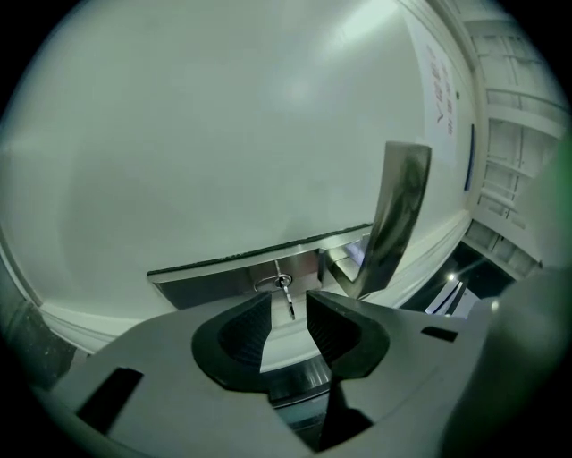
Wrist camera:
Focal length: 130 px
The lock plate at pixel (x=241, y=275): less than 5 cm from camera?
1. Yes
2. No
2. No
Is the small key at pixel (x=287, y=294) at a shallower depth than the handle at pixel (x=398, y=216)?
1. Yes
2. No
2. No
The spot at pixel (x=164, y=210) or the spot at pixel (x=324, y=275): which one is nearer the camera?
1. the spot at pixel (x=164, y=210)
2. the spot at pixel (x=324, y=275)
1. the spot at pixel (x=164, y=210)
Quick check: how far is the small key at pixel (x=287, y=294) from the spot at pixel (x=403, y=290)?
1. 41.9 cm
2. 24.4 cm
2. 24.4 cm
